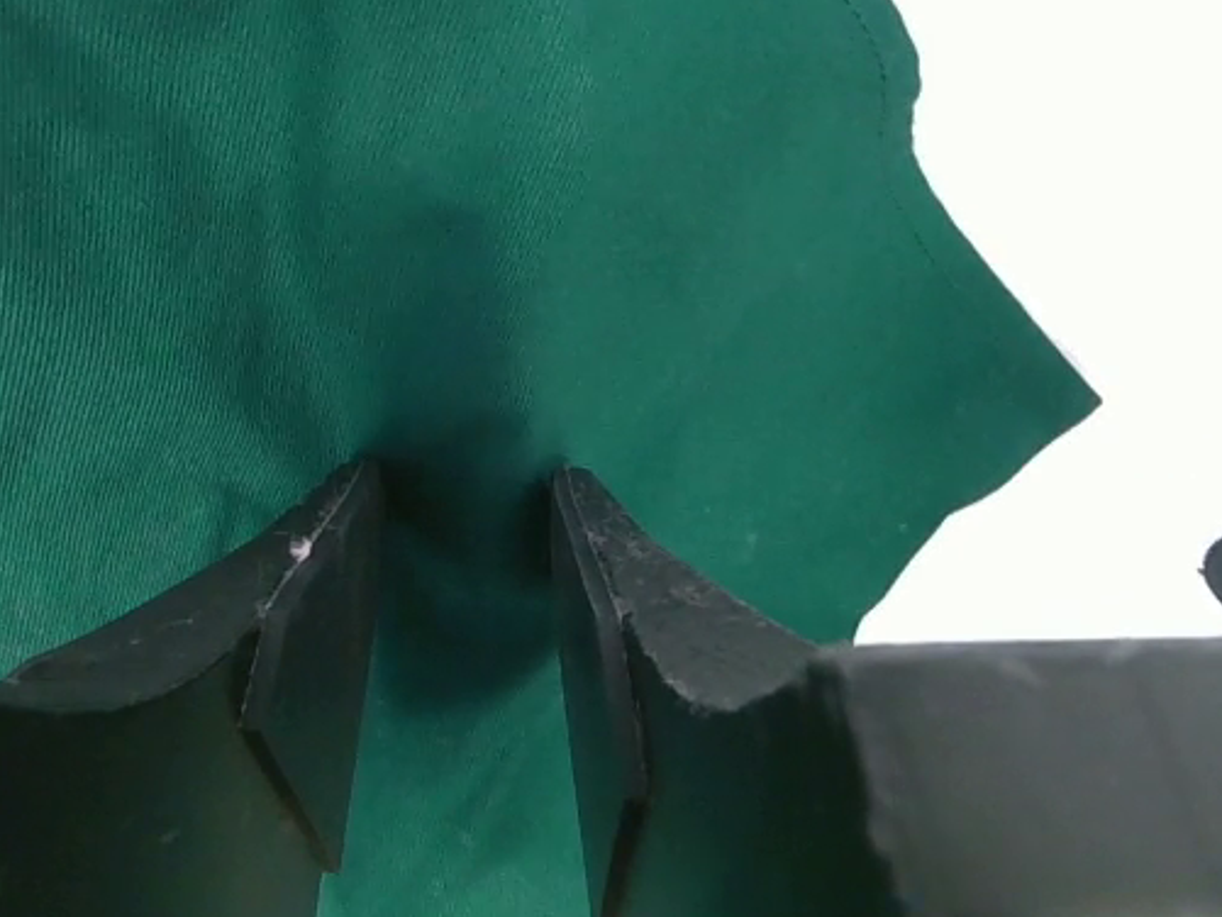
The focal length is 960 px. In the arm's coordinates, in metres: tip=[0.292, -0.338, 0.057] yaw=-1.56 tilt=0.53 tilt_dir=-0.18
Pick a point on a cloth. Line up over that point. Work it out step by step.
Cloth: at (198, 145)
Where the gripper would land: (464, 483)
Gap right in the image: about -0.033 m
Gap up in the image: about 0.053 m
Image right, in the arm's axes = (cos(yaw), sin(yaw)) = (cos(-1.56), sin(-1.56)) = (0.011, -1.000)
Image up, in the arm's axes = (-sin(yaw), cos(yaw)) = (1.000, 0.011)
Move = gap right * image right + gap up * image up = -0.033 * (0.011, -1.000) + 0.053 * (1.000, 0.011) = (0.053, 0.034) m
Goal = tip + move = (0.292, -0.338) + (0.053, 0.034) = (0.345, -0.304) m
Distance to move = sqrt(0.053^2 + 0.034^2) = 0.063 m
Lined up already (within 0.02 m)? 0.063 >= 0.02, so no
